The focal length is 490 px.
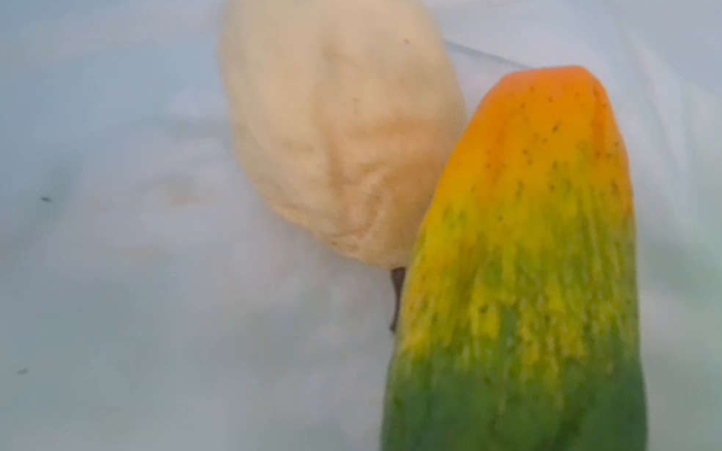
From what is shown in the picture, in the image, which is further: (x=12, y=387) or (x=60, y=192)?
(x=60, y=192)

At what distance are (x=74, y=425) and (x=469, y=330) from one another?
139 mm

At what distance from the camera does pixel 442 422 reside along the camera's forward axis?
0.062m

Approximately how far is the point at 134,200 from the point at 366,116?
0.105 meters

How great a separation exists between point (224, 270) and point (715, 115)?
18.7 centimetres

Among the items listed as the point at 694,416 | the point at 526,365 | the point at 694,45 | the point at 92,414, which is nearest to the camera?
the point at 526,365

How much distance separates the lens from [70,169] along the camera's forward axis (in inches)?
8.25

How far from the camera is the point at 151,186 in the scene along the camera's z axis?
199 millimetres

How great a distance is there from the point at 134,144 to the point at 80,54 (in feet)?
0.181

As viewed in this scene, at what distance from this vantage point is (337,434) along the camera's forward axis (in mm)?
142

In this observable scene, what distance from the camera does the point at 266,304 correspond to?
0.166 metres

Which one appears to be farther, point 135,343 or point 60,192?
point 60,192

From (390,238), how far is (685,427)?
0.099 m

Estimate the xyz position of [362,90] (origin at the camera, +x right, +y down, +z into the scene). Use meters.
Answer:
(0.002, -0.031, 0.128)

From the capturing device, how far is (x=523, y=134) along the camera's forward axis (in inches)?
2.95

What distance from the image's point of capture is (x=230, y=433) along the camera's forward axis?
0.489 feet

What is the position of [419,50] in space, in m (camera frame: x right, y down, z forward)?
(0.017, -0.043, 0.132)

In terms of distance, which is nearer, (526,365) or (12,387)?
(526,365)

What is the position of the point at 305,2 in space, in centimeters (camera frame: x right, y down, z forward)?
(-1.1, -5.1, 13.3)

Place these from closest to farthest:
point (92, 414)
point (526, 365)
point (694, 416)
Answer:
1. point (526, 365)
2. point (694, 416)
3. point (92, 414)

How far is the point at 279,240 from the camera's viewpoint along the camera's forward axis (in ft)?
0.582

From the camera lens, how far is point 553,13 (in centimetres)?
20.6

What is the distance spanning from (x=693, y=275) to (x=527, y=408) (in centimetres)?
11.9
